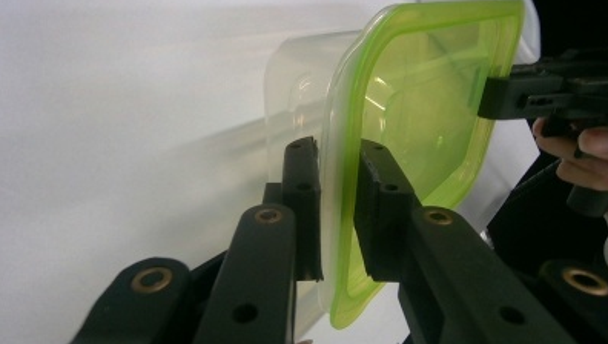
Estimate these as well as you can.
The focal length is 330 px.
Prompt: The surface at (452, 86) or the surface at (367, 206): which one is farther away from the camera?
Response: The surface at (452, 86)

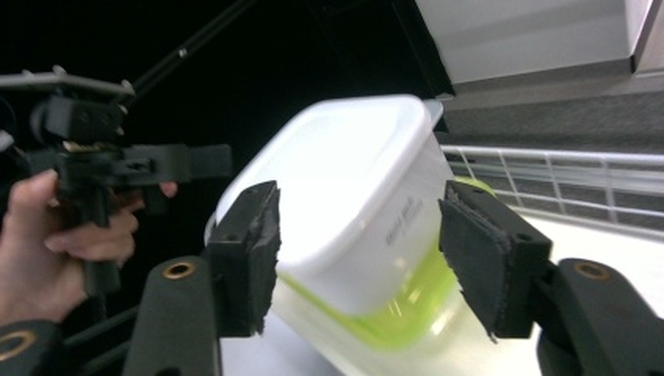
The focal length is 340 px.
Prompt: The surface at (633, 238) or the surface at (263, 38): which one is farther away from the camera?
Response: The surface at (263, 38)

